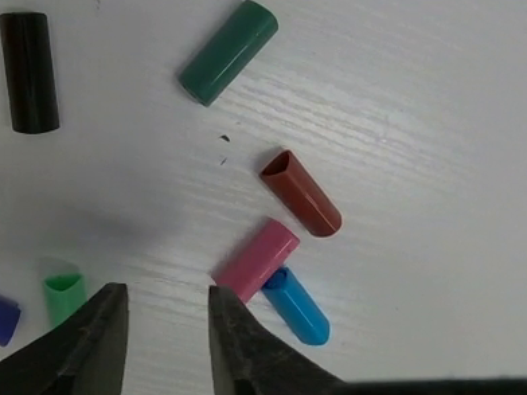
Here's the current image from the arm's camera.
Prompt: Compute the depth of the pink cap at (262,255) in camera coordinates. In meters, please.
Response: about 0.175 meters

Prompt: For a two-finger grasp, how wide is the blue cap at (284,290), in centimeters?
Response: about 1.2 centimeters

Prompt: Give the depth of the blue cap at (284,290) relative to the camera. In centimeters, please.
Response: about 17.8 centimeters

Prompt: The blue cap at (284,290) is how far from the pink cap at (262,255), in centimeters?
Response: about 1.5 centimeters

